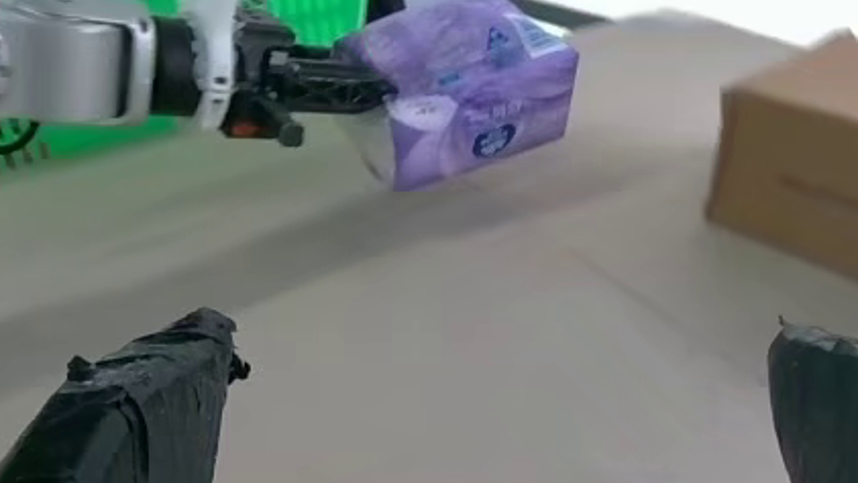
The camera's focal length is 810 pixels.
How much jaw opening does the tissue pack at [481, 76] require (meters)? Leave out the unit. 0.110
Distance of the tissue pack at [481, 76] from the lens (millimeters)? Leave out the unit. 438
